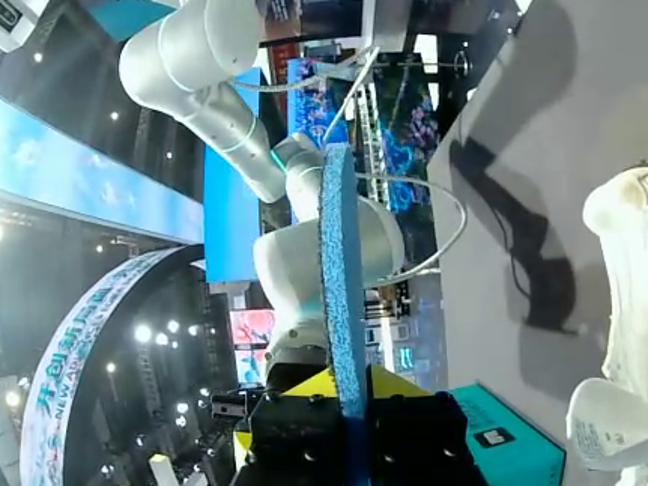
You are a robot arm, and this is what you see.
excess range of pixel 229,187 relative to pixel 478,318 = 66.3 inches
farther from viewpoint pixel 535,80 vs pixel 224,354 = pixel 224,354
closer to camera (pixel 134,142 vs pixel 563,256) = pixel 563,256
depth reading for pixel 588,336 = 10.1 inches
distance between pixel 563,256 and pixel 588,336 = 4.2 inches
